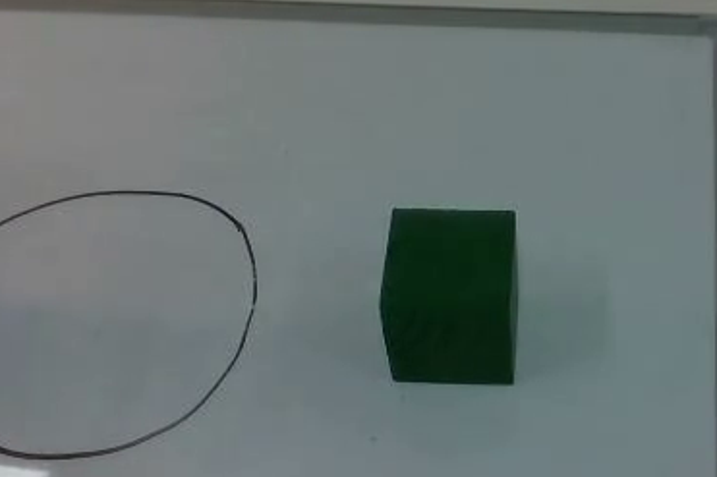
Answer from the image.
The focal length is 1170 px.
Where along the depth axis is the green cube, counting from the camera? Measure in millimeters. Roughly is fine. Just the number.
429
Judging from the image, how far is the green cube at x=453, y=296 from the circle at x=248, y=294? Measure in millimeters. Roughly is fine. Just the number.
118
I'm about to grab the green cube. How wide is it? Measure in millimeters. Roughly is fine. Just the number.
50
